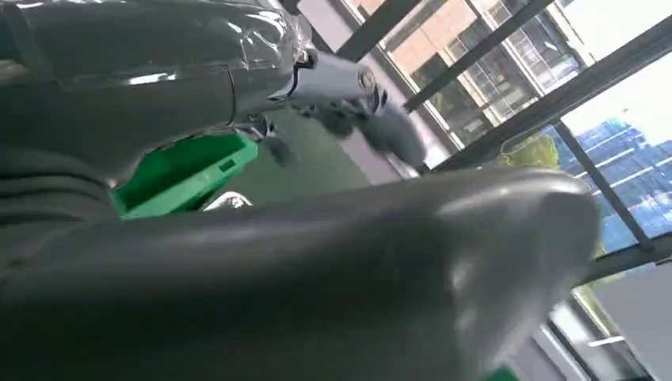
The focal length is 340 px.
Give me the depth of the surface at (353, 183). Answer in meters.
Approximately 0.667 m.
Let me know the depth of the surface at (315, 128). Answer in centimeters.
I'd say 68.5 cm.
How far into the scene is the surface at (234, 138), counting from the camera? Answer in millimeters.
360 mm or so.
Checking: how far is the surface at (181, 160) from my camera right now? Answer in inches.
Maybe 14.7 in.
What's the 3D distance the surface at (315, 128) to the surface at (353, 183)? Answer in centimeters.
13.5 cm
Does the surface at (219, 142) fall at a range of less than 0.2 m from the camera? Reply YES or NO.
NO
